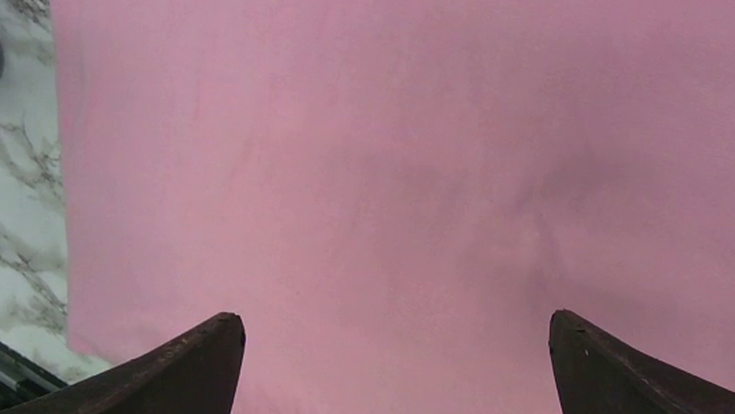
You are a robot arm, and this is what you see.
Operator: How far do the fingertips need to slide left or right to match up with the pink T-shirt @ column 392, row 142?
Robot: Best guess: 0.4 centimeters left.
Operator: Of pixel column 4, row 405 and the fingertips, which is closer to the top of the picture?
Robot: The fingertips are closer to the top edge than pixel column 4, row 405.
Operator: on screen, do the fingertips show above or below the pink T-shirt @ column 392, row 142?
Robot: The fingertips appear below the pink T-shirt @ column 392, row 142 in the image.
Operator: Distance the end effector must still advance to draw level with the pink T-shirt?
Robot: 12.1 centimeters along the approach axis.
